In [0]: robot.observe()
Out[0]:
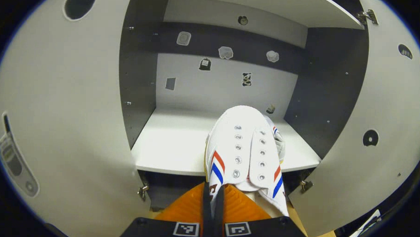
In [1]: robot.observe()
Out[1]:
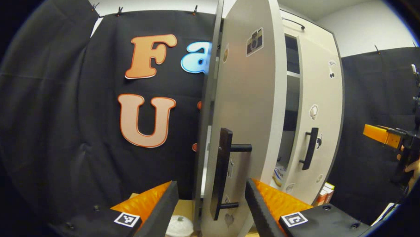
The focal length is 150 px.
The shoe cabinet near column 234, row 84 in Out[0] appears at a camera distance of forty-seven centimetres.
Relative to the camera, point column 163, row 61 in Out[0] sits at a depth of forty-one centimetres.
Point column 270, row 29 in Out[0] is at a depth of thirty-seven centimetres.
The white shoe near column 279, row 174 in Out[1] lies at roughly forty-eight centimetres from the camera.
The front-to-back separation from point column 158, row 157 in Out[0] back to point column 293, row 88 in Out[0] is twenty centimetres.
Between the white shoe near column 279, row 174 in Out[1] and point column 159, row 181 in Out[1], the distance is sixty-eight centimetres.
